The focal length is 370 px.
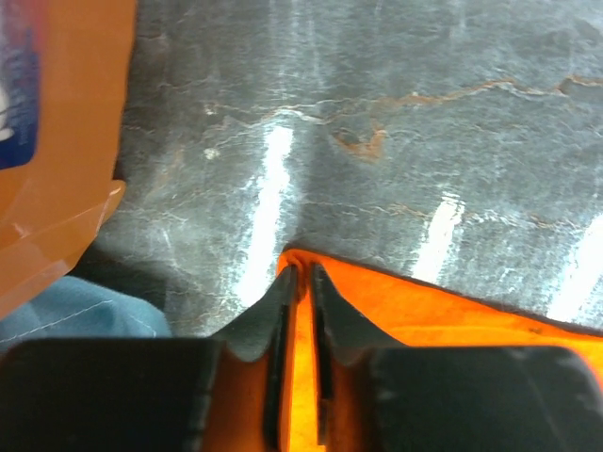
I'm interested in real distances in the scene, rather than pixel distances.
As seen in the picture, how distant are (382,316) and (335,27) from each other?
11.1cm

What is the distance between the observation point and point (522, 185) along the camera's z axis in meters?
0.134

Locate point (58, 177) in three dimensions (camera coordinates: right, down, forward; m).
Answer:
(-0.061, -0.012, 0.090)

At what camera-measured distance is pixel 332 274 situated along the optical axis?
15.2cm

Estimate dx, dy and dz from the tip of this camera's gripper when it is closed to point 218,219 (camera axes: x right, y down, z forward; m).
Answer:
(-0.034, -0.022, 0.001)

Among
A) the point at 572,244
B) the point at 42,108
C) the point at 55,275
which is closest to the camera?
the point at 42,108

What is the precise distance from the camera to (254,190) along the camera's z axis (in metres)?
0.145

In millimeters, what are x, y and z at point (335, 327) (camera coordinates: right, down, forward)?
(7, 23, 84)

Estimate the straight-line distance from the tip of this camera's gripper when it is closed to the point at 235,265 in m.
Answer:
0.030

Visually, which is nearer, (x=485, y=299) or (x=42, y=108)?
(x=42, y=108)

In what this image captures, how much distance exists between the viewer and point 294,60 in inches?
5.05

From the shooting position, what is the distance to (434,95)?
127mm

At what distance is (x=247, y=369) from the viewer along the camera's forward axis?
4.2 centimetres

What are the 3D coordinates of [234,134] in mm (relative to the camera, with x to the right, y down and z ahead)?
(-27, -35, 138)

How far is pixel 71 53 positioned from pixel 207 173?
0.067 metres

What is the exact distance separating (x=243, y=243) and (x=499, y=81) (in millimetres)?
111

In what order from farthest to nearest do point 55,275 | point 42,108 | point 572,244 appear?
1. point 572,244
2. point 55,275
3. point 42,108

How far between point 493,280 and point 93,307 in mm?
167

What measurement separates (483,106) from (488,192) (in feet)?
0.101

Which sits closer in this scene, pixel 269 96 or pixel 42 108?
pixel 42 108

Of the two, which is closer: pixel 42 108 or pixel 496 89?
pixel 42 108

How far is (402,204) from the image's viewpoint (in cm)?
14.1

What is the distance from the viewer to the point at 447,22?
4.71 inches

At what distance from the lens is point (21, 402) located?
3.0 centimetres

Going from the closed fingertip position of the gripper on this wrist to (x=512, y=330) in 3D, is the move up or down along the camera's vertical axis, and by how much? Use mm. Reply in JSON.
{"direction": "down", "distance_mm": 24}

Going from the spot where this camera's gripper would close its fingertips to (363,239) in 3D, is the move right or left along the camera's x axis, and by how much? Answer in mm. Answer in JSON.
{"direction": "right", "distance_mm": 24}

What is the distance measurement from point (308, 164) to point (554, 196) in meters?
0.091
